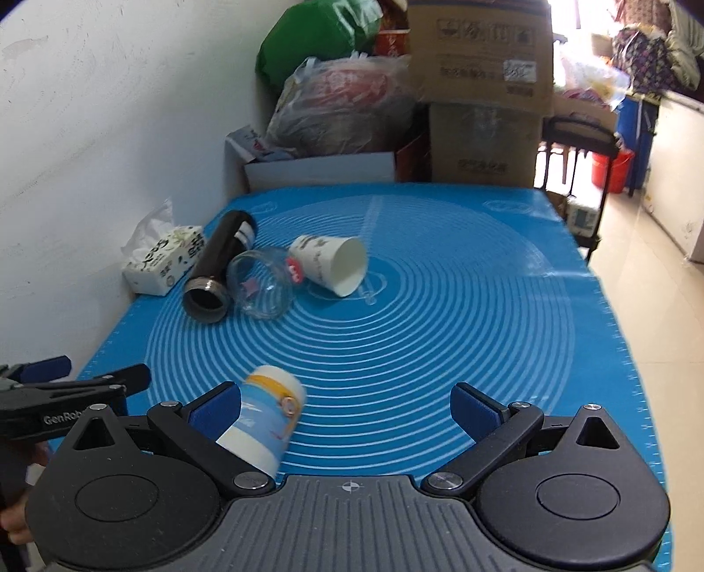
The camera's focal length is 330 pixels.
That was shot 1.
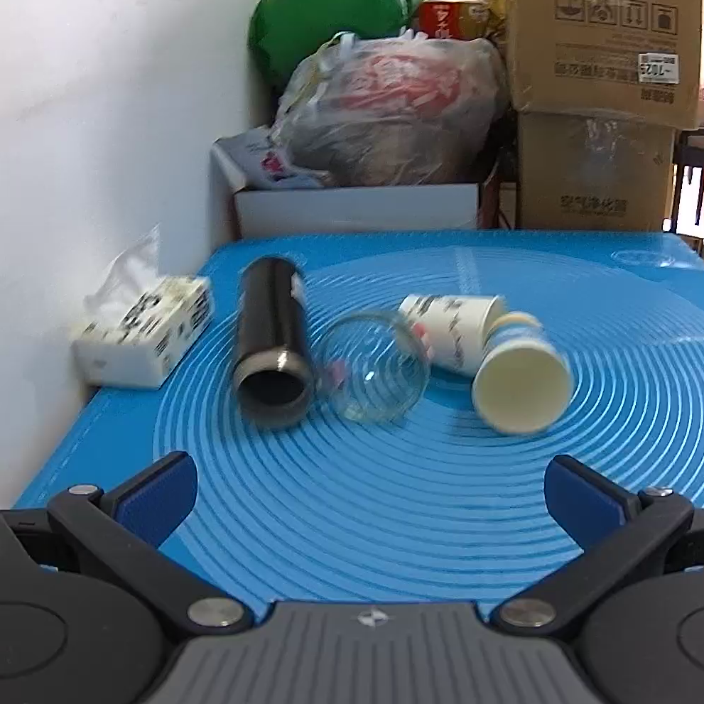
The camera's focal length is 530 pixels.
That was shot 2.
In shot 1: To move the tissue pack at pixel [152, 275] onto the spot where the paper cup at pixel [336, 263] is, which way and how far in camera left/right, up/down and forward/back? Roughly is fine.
278 millimetres right / 0 millimetres up / 60 millimetres back.
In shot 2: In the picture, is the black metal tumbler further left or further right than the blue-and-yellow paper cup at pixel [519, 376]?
Left.
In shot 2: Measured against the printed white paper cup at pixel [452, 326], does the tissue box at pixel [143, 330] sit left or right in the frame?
Left.
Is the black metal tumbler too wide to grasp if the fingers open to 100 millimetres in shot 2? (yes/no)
No.
